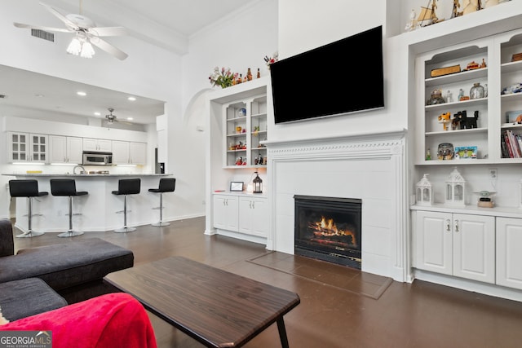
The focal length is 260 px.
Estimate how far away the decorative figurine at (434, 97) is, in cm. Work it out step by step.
Endpoints: (426, 101), (446, 101)
Physical size ≈ 23.2 cm
Size in pixels = 446 - 426 = 20 px
Distance from the camera = focal length × physical size / size in pixels = 260 × 23.2 / 20 = 301.6 cm
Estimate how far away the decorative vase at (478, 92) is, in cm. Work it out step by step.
Endpoints: (477, 82), (477, 98)
Physical size ≈ 17.7 cm
Size in pixels = 98 - 82 = 16 px
Distance from the camera = focal length × physical size / size in pixels = 260 × 17.7 / 16 = 287.6 cm
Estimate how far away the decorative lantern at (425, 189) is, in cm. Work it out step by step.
Endpoints: (424, 173), (425, 205)
Physical size ≈ 36.4 cm
Size in pixels = √((425 - 424)² + (205 - 173)²) = 32 px
Distance from the camera = focal length × physical size / size in pixels = 260 × 36.4 / 32 = 295.8 cm
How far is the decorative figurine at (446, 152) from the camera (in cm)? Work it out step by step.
Endpoints: (445, 142), (445, 159)
Physical size ≈ 20.1 cm
Size in pixels = 159 - 142 = 17 px
Distance from the camera = focal length × physical size / size in pixels = 260 × 20.1 / 17 = 307.4 cm
